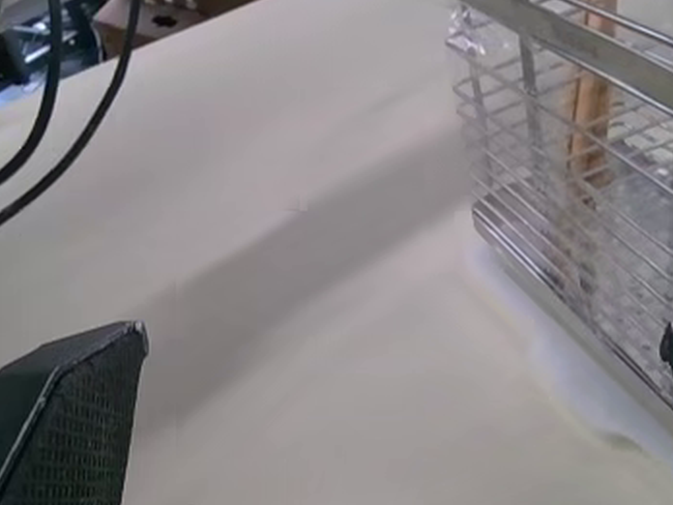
Query: Please tell me the depth of the point at [113, 422] as seen from the camera. No need to be exact.
Result: 9cm
Query: Say whether the point at [49, 349] is located less than 5cm from the camera that shot this.
Result: nope
Query: What's the distance from my viewpoint to the point at [588, 335]? No need to be exact.
Result: 30cm
Query: The point at [494, 246] vs the point at [577, 300], which is nearer the lens?
Result: the point at [577, 300]
Query: At what distance from the camera does the point at [588, 300] appear? No need to be exact.
Result: 29cm
Query: Next, the distance between the point at [588, 300] and the point at [494, 246]. No need to be exact.
Result: 7cm
Query: How much distance separates the camera from the point at [329, 416]? No need to be exact.
Result: 31cm
